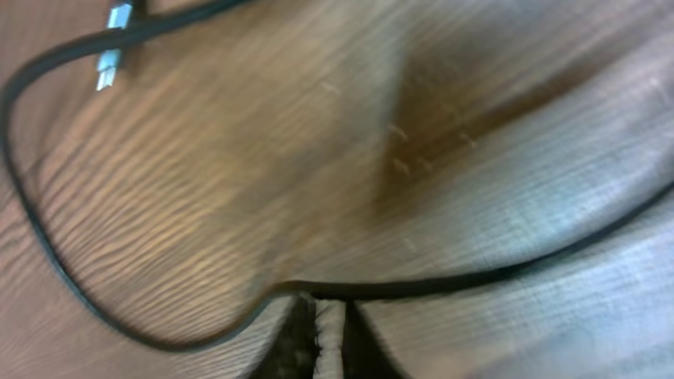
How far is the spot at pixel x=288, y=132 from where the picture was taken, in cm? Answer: 11.5
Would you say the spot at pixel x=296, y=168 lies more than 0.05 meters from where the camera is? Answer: Yes
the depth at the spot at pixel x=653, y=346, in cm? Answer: 10.5
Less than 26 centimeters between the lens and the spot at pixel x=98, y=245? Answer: Yes
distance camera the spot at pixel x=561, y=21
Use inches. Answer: 3.2
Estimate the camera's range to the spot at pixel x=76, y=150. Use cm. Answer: 15.0
